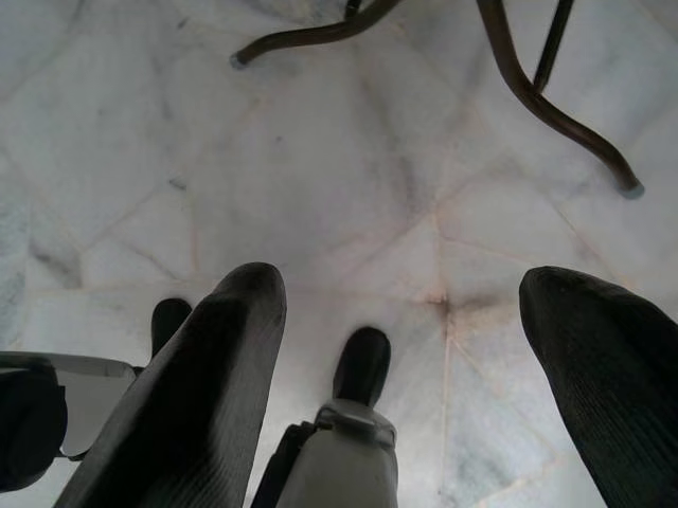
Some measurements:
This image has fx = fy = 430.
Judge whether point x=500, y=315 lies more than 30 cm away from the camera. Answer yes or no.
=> Yes.
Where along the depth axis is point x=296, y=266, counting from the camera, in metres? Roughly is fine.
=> It's about 0.66 m away.
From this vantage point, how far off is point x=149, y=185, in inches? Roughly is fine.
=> 27 in or so.
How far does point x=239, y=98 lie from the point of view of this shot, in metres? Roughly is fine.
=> About 0.69 m from the camera.
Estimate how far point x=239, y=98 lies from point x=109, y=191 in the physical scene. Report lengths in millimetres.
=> Roughly 263 mm.
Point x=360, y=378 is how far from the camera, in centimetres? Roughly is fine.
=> About 59 cm.
